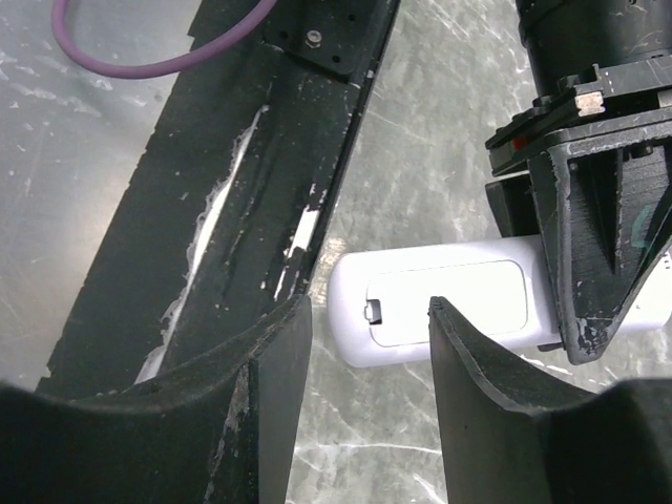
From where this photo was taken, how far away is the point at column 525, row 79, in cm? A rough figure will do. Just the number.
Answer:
39
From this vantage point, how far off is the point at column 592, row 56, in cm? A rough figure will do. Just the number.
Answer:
16
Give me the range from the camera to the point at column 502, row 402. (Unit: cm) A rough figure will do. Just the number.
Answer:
6
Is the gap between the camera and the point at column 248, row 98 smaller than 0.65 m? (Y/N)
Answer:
Y
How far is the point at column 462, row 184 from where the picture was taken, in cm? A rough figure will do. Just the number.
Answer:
35
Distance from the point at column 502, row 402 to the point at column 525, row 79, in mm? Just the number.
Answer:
395
